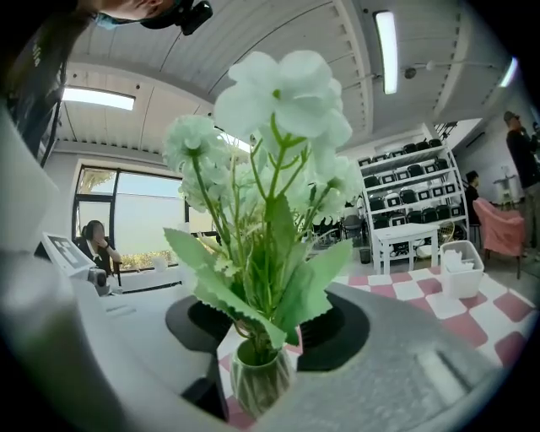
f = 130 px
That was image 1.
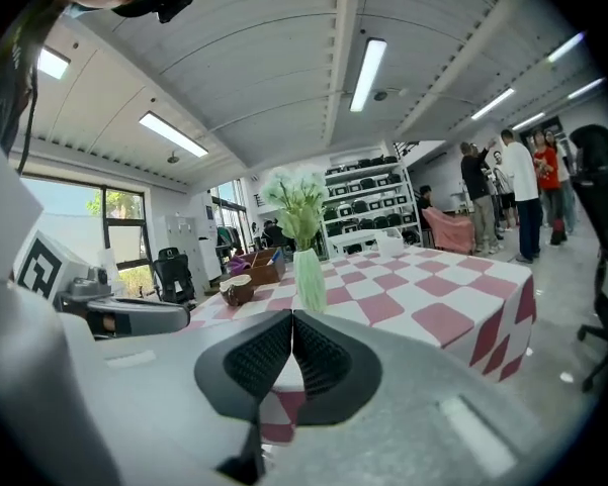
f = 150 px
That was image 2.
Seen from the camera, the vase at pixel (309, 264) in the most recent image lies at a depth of 0.9 feet.
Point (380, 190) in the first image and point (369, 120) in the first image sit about 4.6 feet from each other.
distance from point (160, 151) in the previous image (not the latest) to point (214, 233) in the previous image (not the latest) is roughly 8.4 feet
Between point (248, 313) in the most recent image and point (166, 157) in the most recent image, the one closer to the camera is point (248, 313) in the most recent image.
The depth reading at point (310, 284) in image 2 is 0.9 feet.
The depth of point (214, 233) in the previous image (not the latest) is 11.8 feet.
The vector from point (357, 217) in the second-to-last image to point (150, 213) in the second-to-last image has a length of 16.5 feet.
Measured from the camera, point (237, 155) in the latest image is 8.7 feet away.
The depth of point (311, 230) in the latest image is 0.9 feet.
